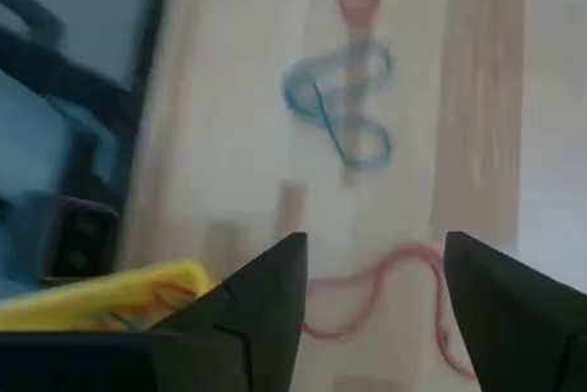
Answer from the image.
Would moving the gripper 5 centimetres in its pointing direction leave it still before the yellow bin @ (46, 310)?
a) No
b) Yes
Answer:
b
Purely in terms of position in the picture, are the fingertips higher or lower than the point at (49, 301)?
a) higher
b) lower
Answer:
a
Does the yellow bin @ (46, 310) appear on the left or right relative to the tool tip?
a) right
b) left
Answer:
b
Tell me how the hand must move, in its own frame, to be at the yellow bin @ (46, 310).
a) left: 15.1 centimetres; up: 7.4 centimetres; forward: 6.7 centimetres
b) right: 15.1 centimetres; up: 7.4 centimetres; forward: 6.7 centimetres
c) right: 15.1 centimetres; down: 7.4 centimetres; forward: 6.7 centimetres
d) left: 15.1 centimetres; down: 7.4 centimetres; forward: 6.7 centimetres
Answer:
d
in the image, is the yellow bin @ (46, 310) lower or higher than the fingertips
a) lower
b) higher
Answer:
a
